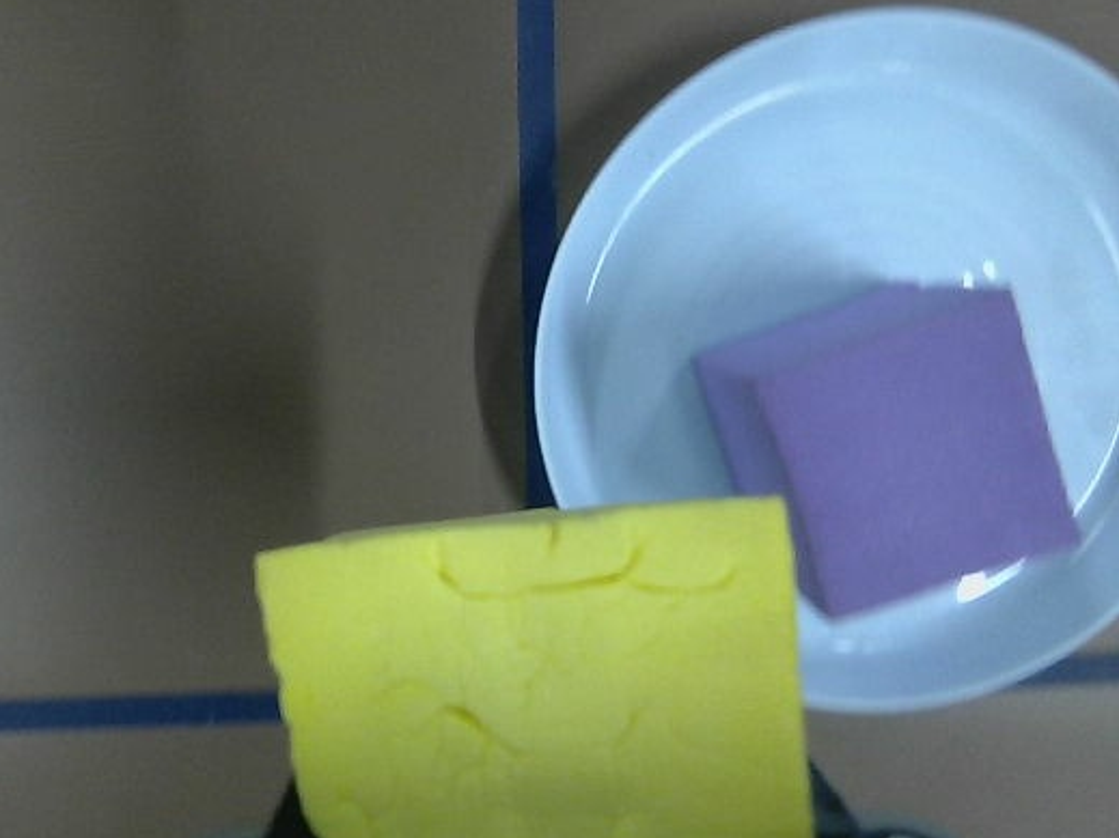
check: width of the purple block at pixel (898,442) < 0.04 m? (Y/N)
N.
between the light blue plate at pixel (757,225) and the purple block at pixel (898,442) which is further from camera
light blue plate
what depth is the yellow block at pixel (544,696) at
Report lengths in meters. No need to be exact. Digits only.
0.11
